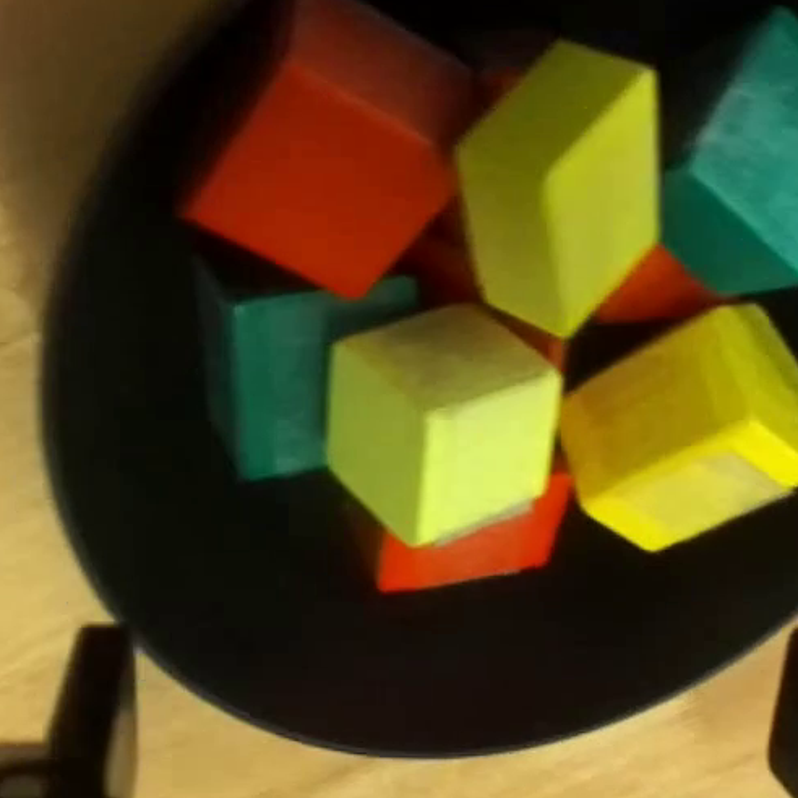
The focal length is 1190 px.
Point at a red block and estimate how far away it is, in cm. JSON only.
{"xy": [330, 175], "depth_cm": 19.6}
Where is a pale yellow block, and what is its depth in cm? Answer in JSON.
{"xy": [443, 425], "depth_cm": 21.1}
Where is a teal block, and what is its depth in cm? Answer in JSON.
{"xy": [787, 158], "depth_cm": 20.3}
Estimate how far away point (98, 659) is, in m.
0.14
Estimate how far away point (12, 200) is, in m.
0.24
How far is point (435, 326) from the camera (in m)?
0.23
